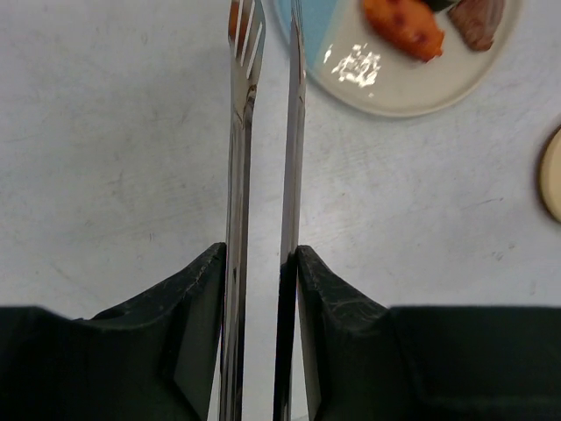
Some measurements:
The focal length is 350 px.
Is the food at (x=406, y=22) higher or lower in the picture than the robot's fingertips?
Higher.
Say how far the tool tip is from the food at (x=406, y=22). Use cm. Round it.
Approximately 22 centimeters.
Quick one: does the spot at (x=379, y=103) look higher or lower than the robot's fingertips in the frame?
Higher.
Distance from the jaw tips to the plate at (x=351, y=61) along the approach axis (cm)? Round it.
Approximately 19 centimeters.
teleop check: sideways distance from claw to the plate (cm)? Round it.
7 centimeters to the right.
